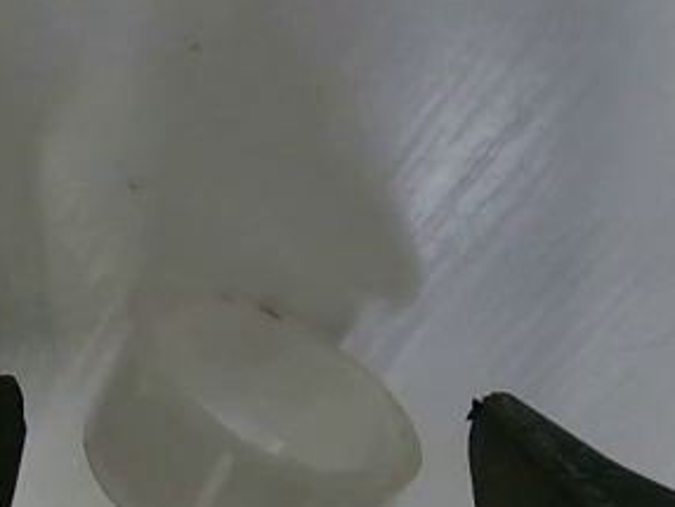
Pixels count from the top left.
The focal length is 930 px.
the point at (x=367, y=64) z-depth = 0.15m
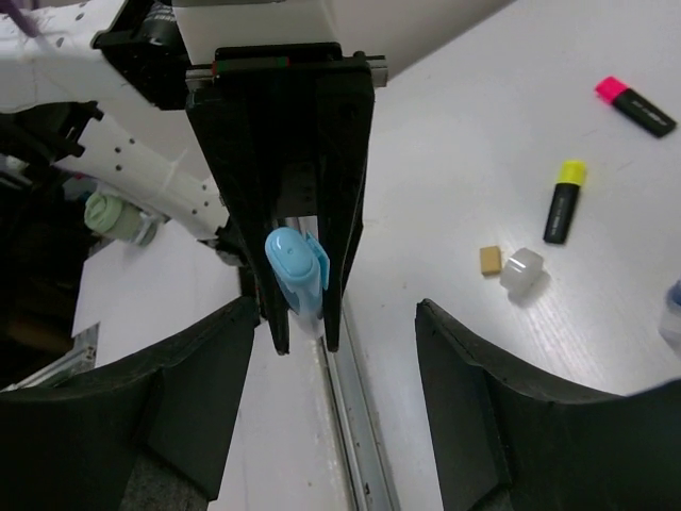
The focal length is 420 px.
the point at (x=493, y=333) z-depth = 0.47m
